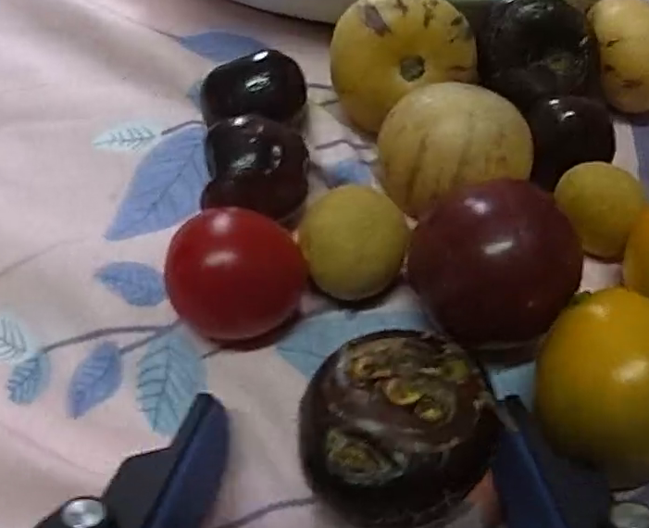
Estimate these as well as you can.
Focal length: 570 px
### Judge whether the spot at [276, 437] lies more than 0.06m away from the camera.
Yes

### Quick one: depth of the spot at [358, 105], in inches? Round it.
7in

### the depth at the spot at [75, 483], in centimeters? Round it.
11cm

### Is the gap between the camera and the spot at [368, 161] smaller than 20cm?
Yes

